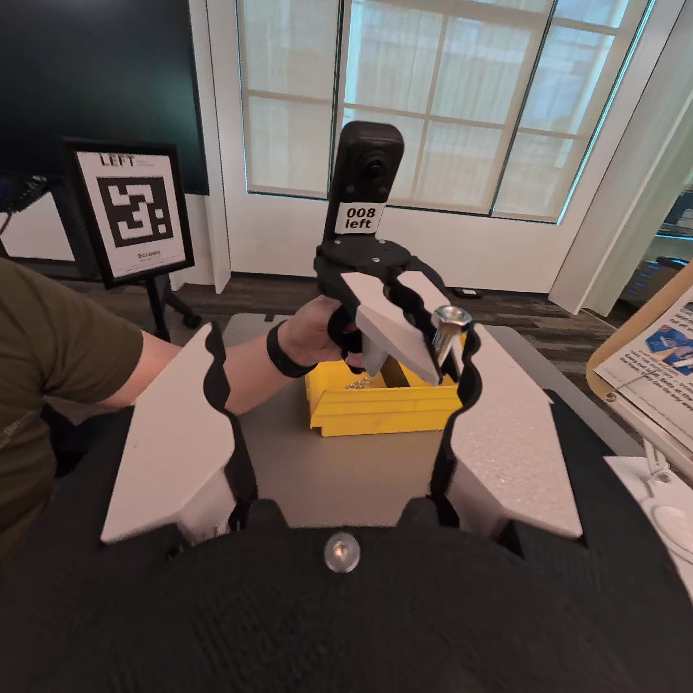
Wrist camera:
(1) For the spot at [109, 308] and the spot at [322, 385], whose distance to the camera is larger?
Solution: spot at [109, 308]
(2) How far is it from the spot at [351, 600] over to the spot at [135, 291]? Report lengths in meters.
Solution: 2.92
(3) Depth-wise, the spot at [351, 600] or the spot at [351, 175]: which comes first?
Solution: spot at [351, 600]
